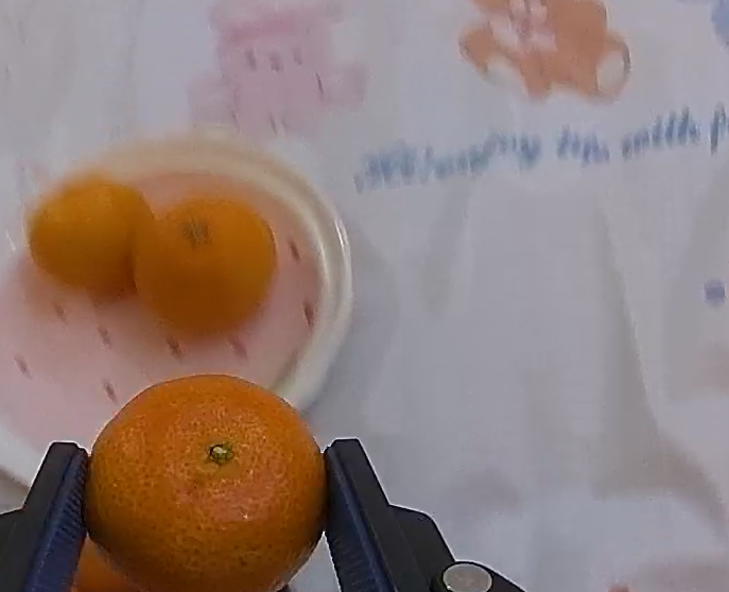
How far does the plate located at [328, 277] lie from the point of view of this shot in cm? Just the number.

28

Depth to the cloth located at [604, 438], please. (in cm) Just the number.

24

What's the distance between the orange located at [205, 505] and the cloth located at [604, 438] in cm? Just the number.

18

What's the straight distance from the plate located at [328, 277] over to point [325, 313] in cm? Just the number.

2

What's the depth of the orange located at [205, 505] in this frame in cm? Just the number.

10

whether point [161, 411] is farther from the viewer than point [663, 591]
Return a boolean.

false

